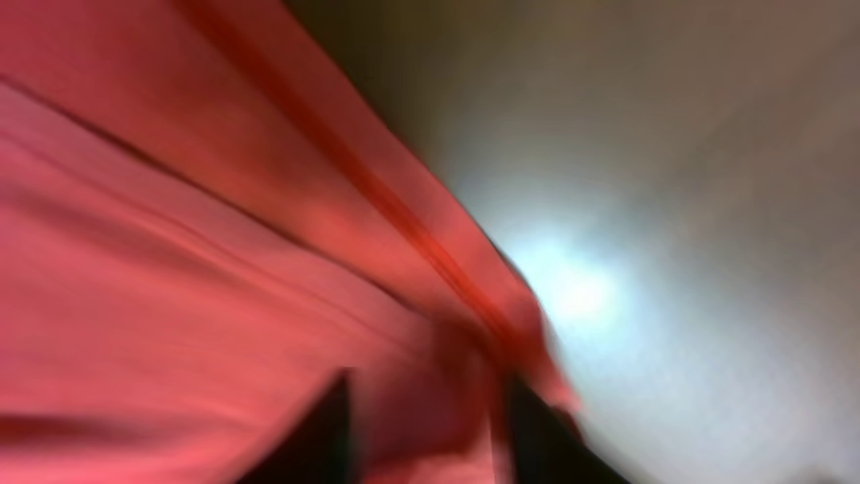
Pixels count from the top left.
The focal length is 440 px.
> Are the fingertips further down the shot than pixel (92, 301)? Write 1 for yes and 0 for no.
1
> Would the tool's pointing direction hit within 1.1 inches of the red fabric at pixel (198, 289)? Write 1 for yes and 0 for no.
0
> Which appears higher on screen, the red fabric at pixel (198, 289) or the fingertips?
the red fabric at pixel (198, 289)
